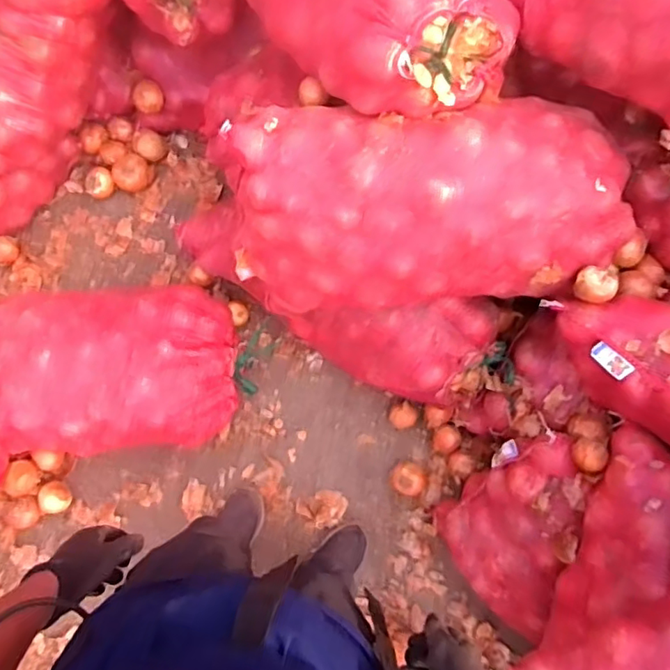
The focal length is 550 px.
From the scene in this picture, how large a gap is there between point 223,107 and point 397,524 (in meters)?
1.12

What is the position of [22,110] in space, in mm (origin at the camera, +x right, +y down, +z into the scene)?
(-747, -537, 1312)

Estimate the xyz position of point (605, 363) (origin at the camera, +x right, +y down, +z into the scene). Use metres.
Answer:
(0.522, 0.056, 1.058)

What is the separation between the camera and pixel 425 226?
3.328ft

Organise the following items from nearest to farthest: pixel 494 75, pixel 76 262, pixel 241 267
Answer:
pixel 494 75 → pixel 241 267 → pixel 76 262

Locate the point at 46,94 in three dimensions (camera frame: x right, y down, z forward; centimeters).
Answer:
(-69.8, -58.2, 132.7)

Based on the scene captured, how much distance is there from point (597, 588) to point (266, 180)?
99.4 cm

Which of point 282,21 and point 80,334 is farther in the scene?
point 80,334

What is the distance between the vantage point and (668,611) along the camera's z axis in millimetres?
856

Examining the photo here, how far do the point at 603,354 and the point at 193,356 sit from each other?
0.88 m

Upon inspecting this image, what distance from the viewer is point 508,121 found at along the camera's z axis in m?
1.02

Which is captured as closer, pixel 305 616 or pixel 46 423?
pixel 305 616

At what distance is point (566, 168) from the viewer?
3.267ft

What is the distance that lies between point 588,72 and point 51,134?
1.25m

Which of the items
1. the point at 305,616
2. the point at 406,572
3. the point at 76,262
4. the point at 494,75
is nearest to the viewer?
the point at 305,616

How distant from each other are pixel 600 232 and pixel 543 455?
0.48m

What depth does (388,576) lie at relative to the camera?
139.5 cm

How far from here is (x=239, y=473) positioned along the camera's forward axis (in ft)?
4.71

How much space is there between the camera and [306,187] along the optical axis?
1.01 m

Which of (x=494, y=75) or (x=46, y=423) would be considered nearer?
(x=494, y=75)

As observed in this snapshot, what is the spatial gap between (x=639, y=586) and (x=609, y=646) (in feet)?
0.68

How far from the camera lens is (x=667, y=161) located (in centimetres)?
116.0

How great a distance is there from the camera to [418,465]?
1.45m
